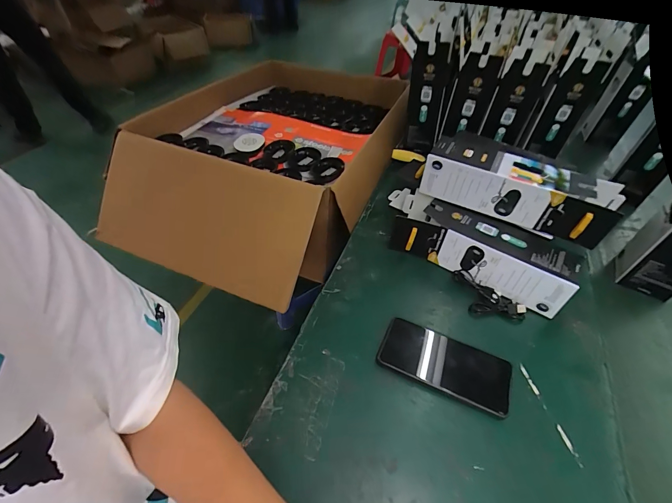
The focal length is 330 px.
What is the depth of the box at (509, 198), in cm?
51.3
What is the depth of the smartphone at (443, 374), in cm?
42.5
